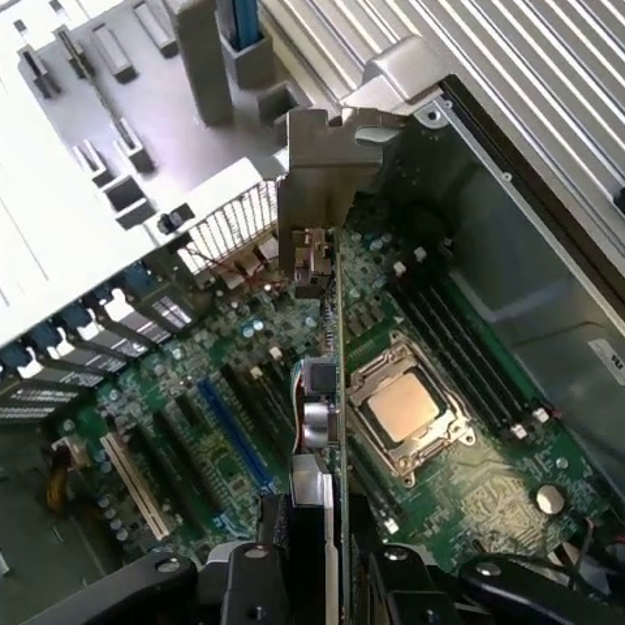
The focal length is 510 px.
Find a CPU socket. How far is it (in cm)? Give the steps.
Location: (410, 416)
Edge pixels: (367, 363), (437, 452)
Span in the image = sqrt((437 - 367)^2 + (452 - 363)^2) = 113 px
True span ≈ 8.3 cm
Distance from the camera = focal length * true span / span in the image = 510 * 8.3 / 113 = 37.5 cm
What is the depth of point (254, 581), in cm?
8.7
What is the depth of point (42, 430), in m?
0.390
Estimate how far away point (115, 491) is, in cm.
38.4
